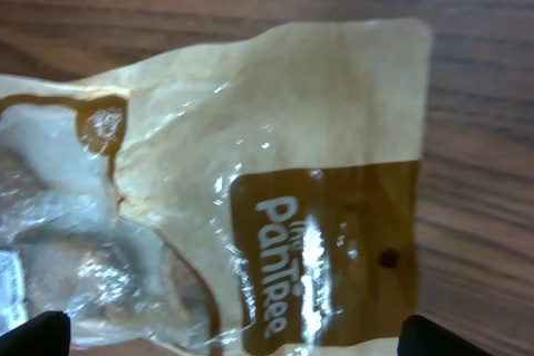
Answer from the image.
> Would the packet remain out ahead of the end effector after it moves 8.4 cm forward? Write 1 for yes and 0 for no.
0
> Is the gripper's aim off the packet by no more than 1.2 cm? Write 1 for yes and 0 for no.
0
